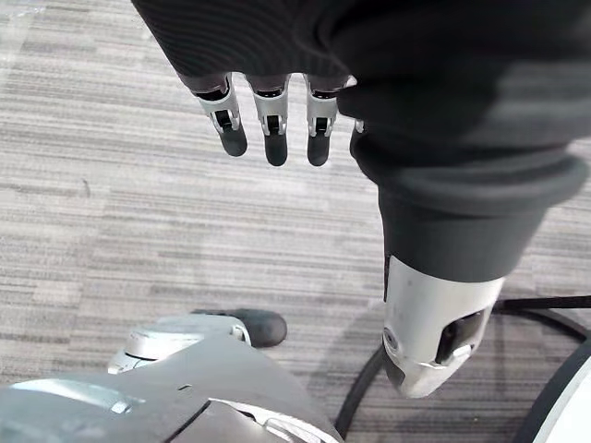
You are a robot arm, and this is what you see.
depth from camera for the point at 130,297 51.9 cm.
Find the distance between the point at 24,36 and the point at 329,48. 97.4 cm.
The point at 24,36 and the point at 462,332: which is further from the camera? The point at 24,36.
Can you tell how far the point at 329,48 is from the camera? 6.4 cm.
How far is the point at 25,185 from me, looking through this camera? 55.1 cm.
